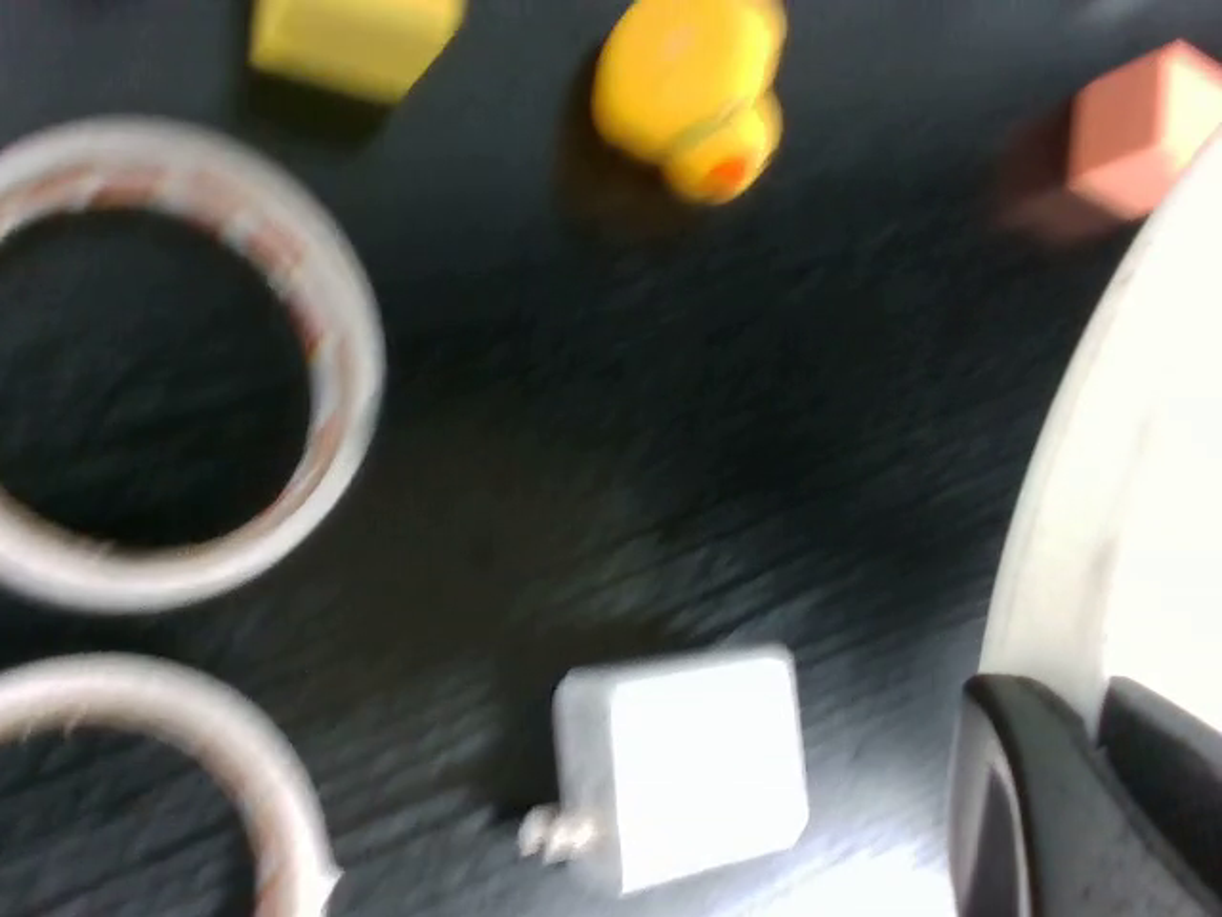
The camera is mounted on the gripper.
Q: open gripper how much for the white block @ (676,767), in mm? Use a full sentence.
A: The breadth of the white block @ (676,767) is about 63 millimetres.
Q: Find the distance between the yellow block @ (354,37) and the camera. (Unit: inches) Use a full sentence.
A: The z-distance from the camera to the yellow block @ (354,37) is 10.8 inches.
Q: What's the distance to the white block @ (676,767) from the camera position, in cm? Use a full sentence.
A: The depth of the white block @ (676,767) is 27.8 centimetres.
